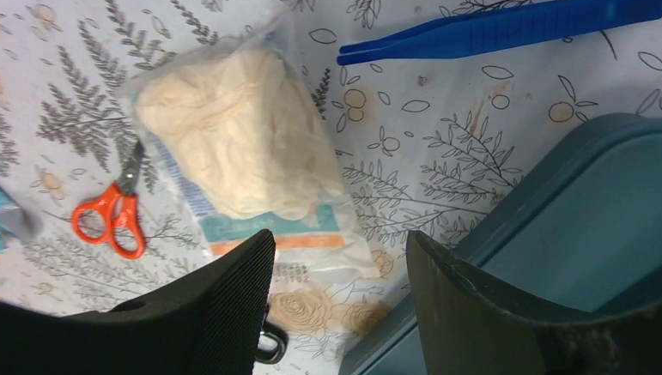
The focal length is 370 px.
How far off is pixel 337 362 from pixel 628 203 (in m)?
0.175

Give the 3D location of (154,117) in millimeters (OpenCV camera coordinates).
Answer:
(-78, -31, 167)

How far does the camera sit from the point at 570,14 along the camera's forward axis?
0.114 m

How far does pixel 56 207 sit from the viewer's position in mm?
217

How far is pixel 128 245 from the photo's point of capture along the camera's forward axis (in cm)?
21.9

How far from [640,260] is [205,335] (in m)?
0.177

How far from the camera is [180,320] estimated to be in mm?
65

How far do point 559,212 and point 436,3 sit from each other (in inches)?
3.85

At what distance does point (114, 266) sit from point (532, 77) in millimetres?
245

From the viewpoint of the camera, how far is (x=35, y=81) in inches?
7.11

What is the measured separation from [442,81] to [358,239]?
8.0cm

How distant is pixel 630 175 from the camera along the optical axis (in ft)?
0.456

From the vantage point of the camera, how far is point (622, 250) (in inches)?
6.04

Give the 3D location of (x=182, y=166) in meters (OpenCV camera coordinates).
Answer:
(-0.071, -0.010, 0.179)

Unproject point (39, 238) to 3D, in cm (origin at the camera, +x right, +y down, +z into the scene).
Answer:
(-18.1, 3.2, 23.4)

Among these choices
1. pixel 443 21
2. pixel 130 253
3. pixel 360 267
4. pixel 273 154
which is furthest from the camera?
pixel 130 253

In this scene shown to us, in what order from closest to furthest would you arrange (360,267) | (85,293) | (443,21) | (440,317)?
(440,317) < (443,21) < (360,267) < (85,293)

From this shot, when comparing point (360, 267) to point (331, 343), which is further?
point (331, 343)

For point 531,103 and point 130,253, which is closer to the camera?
point 531,103

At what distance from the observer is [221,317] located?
8.6 cm

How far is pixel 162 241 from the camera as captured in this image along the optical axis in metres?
0.211

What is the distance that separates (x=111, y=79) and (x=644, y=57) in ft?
0.698
